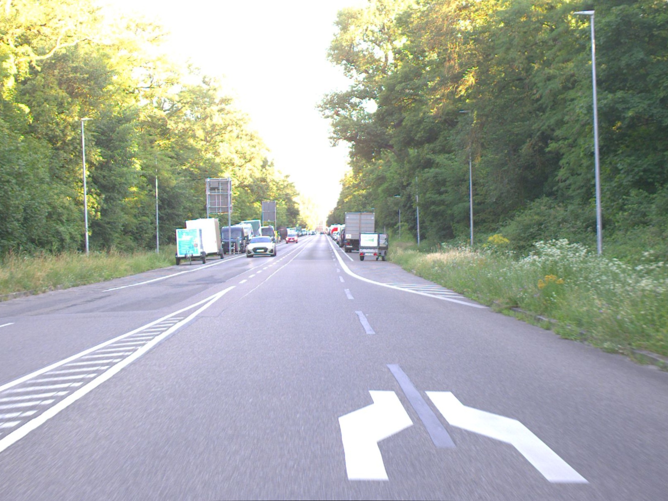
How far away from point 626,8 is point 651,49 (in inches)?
101

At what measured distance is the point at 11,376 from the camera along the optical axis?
16.5 meters

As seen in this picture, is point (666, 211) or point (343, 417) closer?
point (343, 417)

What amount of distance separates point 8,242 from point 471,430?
52440 mm

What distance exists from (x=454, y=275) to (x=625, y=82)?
36.5ft

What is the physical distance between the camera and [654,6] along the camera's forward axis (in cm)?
5049

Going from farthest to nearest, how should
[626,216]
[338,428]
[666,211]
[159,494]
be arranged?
1. [626,216]
2. [666,211]
3. [338,428]
4. [159,494]

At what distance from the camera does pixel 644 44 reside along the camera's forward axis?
1989 inches

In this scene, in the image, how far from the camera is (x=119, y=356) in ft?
61.6

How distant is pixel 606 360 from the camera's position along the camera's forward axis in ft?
61.0

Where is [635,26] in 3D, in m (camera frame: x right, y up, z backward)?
(10.51, 7.77, -49.99)

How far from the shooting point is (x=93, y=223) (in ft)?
245

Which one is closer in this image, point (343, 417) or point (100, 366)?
point (343, 417)

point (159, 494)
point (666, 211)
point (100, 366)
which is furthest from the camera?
point (666, 211)

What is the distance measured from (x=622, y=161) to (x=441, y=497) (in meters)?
42.8

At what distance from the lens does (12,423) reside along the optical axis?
1195 centimetres

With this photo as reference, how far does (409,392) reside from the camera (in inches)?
571

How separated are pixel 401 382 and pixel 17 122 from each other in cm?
5353

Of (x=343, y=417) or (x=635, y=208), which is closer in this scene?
(x=343, y=417)

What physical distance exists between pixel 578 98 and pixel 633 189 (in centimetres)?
1017

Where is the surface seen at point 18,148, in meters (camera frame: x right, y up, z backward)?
(-12.43, 4.00, -56.23)

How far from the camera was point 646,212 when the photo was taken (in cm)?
4814

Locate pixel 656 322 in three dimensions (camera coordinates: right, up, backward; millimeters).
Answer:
(4412, -986, -19599)
